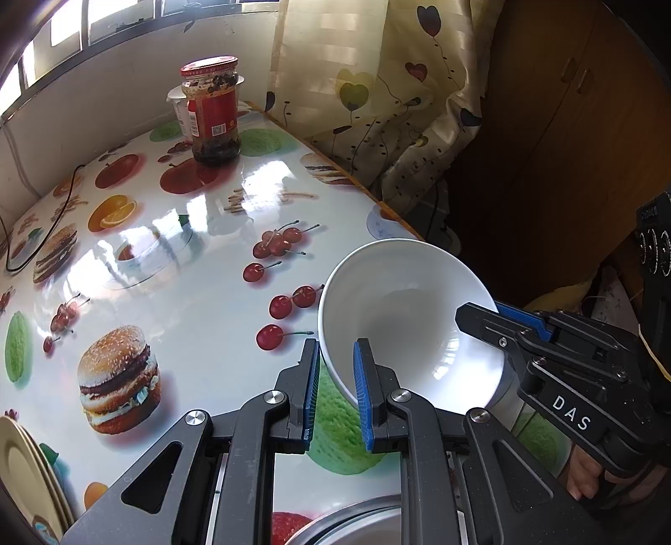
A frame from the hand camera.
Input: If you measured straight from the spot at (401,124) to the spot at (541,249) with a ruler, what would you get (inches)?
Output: 24.8 in
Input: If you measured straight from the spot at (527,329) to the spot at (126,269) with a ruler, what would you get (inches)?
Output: 12.3 in
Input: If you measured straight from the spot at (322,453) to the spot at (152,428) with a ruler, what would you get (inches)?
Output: 4.9 in
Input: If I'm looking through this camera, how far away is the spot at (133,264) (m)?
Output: 0.191 m
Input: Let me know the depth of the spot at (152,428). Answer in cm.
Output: 12.8 cm
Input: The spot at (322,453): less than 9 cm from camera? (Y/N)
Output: N
